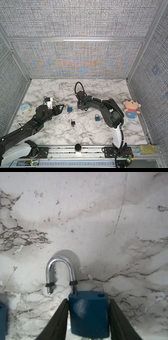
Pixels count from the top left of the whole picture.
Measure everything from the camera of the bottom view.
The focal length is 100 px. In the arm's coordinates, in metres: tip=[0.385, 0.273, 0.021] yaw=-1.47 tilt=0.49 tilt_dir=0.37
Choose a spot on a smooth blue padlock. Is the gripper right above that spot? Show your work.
Smooth blue padlock: at (89, 313)
Spot straight below the gripper: (88, 304)
Error right in the image ≈ 0.002 m
Error up in the image ≈ -0.002 m
Image right, in the arm's axes = (cos(yaw), sin(yaw)) = (cos(-1.47), sin(-1.47)) = (0.101, -0.995)
Image up, in the arm's axes = (-sin(yaw), cos(yaw)) = (0.995, 0.101)
Move = error right × image right + error up × image up = 0.002 × (0.101, -0.995) + (-0.002) × (0.995, 0.101) = (-0.002, -0.002) m
Target = tip + move = (0.385, 0.273) + (-0.002, -0.002) = (0.383, 0.271) m
Distance to move = √((-0.002)² + (-0.002)²) = 0.003 m
Lined up (within 0.02 m)? 0.003 < 0.02, so yes
